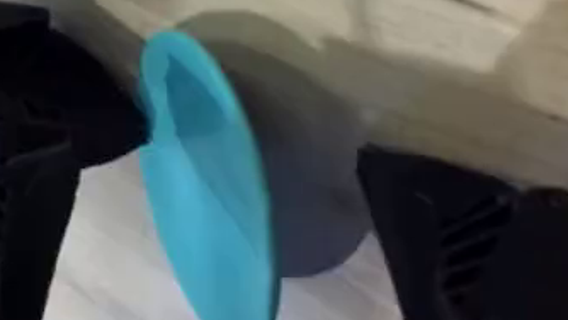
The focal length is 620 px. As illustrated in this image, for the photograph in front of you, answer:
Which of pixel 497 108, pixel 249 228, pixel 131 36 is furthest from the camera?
pixel 131 36

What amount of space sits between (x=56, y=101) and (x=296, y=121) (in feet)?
0.296

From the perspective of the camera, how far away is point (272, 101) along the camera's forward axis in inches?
8.80

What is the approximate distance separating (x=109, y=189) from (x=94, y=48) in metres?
0.076

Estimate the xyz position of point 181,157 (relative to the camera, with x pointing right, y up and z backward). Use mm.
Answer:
(-42, 1, -249)

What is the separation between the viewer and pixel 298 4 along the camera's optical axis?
20.0 cm

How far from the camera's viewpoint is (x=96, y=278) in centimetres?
35.0

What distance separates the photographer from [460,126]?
0.191 metres

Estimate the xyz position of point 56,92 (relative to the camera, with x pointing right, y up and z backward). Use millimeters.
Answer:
(-88, 26, -232)

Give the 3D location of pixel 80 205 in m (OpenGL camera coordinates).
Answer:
(-0.108, -0.024, -0.323)

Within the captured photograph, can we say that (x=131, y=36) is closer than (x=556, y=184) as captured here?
No

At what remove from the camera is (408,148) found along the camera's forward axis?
0.204m

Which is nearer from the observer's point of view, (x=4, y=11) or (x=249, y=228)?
(x=249, y=228)

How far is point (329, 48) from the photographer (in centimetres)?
20.2

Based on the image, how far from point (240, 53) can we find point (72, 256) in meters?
0.194

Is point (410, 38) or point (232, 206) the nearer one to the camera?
point (410, 38)

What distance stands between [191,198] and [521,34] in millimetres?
135

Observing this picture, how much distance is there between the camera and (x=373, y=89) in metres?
0.200

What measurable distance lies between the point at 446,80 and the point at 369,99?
2.6cm

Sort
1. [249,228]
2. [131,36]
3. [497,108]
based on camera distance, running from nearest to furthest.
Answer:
1. [497,108]
2. [249,228]
3. [131,36]

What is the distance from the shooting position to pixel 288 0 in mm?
201

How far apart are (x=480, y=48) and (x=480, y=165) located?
0.037 meters

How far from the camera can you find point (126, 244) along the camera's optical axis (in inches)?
12.47
